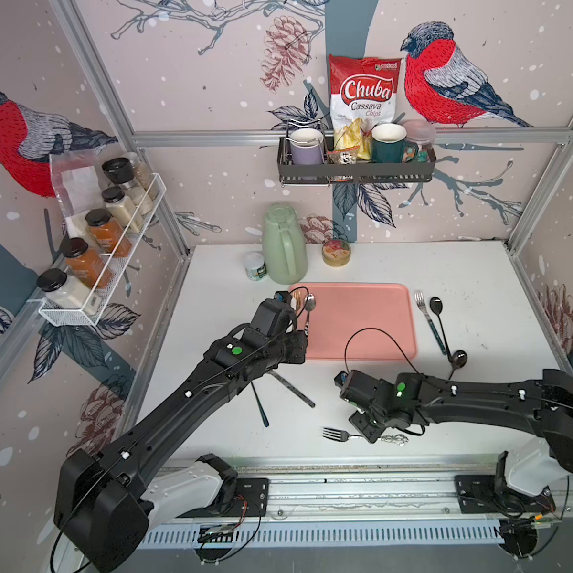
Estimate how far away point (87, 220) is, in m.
0.709
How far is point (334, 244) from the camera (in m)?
1.211
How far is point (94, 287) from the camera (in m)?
0.660
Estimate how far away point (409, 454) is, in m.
0.809
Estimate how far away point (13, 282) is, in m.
0.613
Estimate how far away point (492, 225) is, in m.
1.255
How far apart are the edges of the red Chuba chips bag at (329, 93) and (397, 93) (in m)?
0.171
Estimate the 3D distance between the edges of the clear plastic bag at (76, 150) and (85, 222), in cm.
14.7
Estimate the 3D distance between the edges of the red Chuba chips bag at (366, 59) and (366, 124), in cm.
13.6
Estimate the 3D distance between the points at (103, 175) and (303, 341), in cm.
58.7
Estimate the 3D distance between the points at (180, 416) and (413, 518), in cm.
55.7
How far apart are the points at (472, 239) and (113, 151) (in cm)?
117.3
